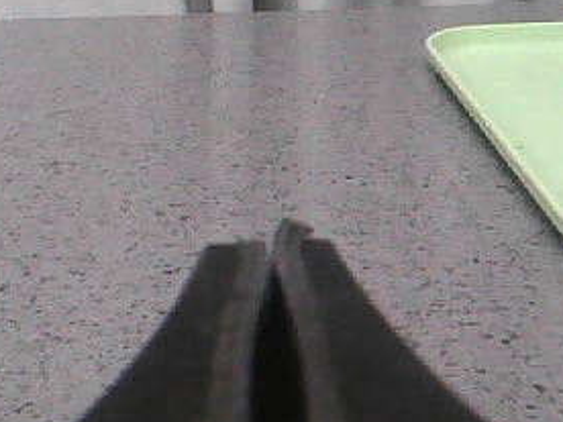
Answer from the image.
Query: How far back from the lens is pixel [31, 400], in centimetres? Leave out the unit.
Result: 27.9
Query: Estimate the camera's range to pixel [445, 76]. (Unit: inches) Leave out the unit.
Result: 19.5
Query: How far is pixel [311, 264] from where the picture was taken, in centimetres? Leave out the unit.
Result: 11.4
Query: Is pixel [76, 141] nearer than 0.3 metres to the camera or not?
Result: No.
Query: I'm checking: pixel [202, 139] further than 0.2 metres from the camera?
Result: Yes.
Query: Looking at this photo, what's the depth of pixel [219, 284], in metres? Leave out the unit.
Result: 0.108
